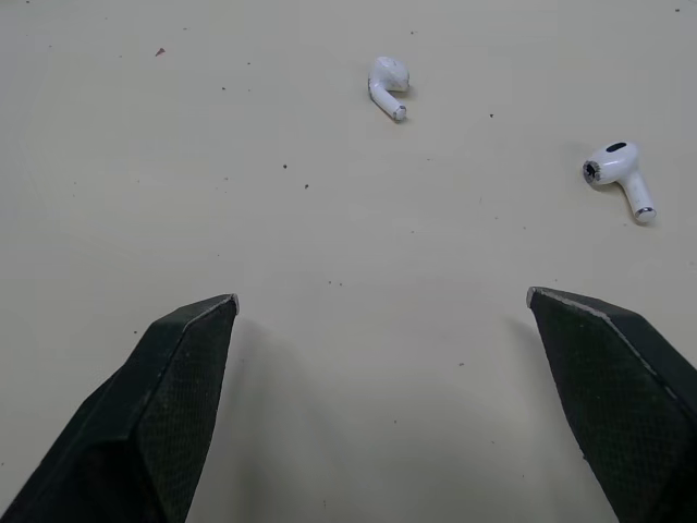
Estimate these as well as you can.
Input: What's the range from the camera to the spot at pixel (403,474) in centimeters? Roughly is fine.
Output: roughly 10 centimetres
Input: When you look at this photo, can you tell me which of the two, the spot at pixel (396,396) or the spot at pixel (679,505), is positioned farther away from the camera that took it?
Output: the spot at pixel (396,396)
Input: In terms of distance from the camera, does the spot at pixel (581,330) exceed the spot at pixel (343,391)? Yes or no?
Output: no
